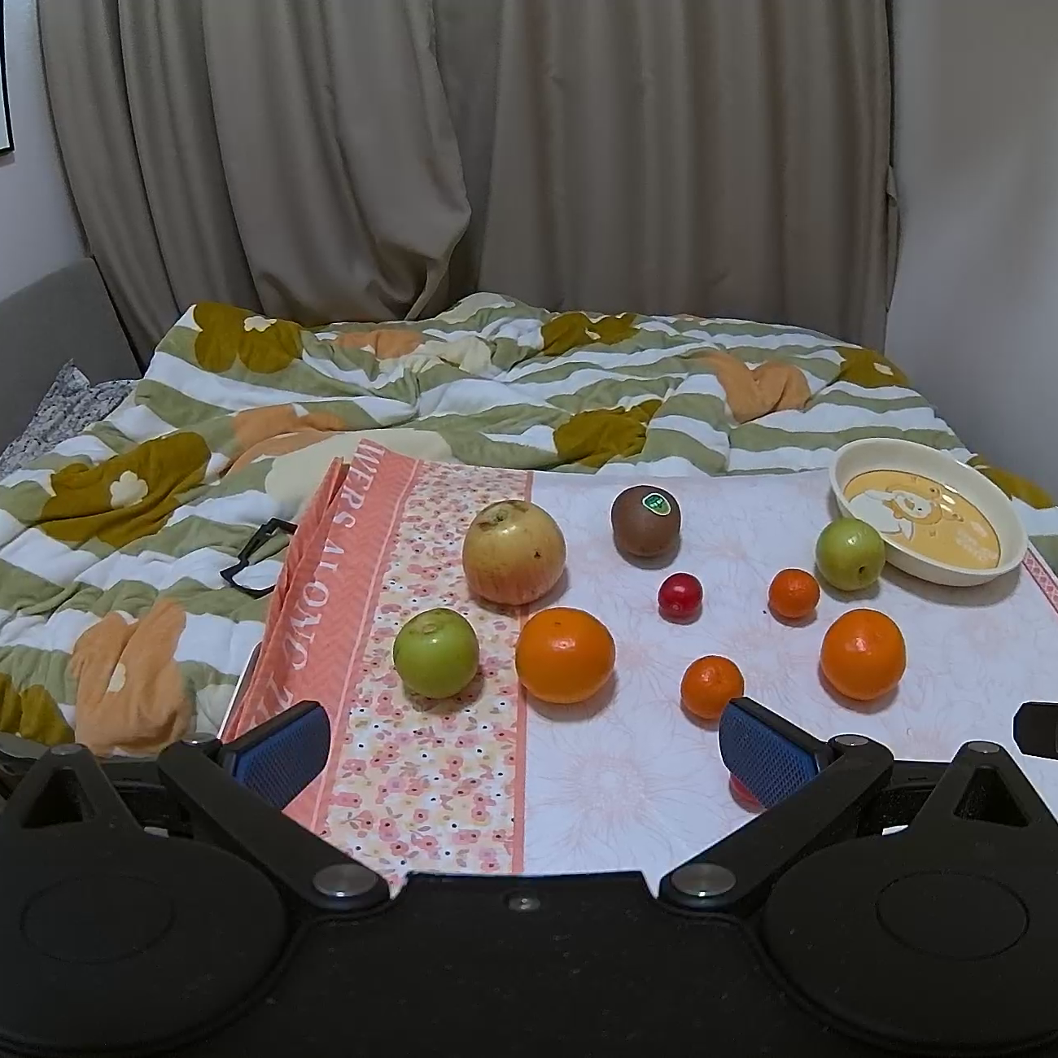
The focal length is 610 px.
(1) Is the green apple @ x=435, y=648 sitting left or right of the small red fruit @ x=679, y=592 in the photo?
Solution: left
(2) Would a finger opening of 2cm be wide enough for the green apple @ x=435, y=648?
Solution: no
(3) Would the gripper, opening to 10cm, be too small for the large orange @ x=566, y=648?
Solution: no
